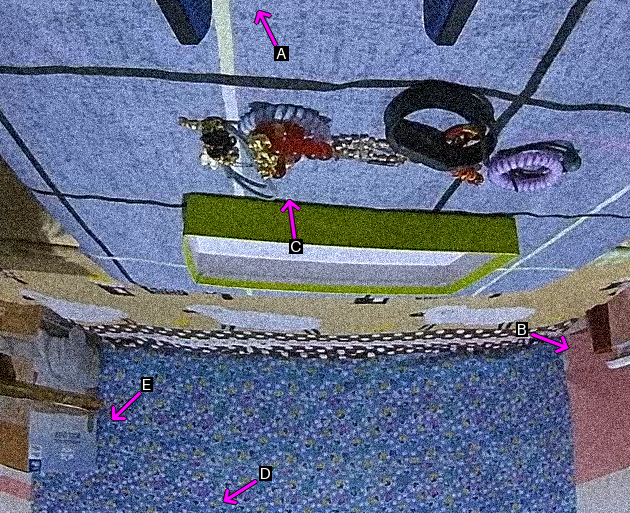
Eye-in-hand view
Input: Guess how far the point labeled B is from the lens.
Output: 160.6 centimetres
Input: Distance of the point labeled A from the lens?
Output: 18.2 centimetres
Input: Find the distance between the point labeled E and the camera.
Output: 157.2 centimetres
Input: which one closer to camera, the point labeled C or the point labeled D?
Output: The point labeled C
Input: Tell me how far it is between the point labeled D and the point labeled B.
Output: 130.9 centimetres
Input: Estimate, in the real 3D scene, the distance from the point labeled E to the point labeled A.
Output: 170.5 centimetres
